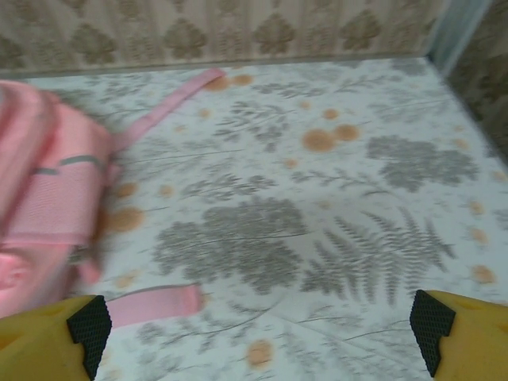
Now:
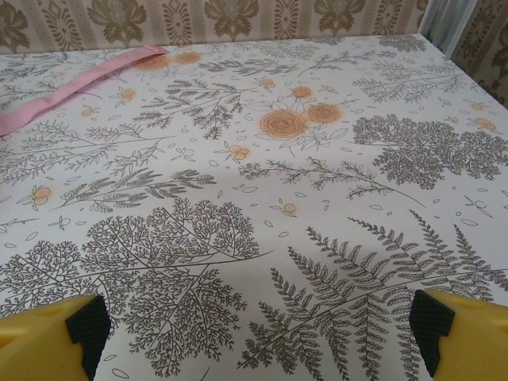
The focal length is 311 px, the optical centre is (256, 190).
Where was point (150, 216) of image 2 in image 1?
[238, 207]
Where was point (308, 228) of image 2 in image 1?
[335, 217]
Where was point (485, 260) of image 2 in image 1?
[441, 239]
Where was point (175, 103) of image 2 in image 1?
[240, 122]
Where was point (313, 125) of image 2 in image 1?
[338, 143]
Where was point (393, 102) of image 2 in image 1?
[396, 124]
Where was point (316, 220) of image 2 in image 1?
[340, 212]
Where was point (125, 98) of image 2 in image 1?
[202, 117]
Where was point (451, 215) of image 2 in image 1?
[425, 210]
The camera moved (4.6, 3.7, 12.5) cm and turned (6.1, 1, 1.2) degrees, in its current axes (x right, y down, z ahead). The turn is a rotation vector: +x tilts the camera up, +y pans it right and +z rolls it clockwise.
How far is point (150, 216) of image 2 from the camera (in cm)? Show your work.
Same point in image 1: (238, 207)
Lens distortion: small
Corrected for the turn = (238, 207) rotated by (-6.1, -1, -1.2) degrees = (233, 241)
Disparity in x = 233 − 150 = 83 px
Pixels from centre = 233 − 256 = -23 px
Depth = (focal length × move right − pixels from centre × move ahead) / disparity = (311 × 4.6 − (-23) × 12.5) / 83 = (1430.6 − (-287.5)) / 83 = 1718.1 / 83 = 20.7 cm
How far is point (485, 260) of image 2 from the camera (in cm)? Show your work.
Same point in image 1: (441, 239)
Lens distortion: small
Corrected for the turn = (441, 239) rotated by (-6.1, -1, -1.2) degrees = (439, 269)
Disparity in x = 439 − 485 = -46 px
Pixels from centre = 439 − 256 = 183 px
Depth = (focal length × move right − pixels from centre × move ahead) / disparity = (311 × 4.6 − 183 × 12.5) / (-46) = (1430.6 − 2287.5) / (-46) = -856.9 / (-46) = 18.6 cm
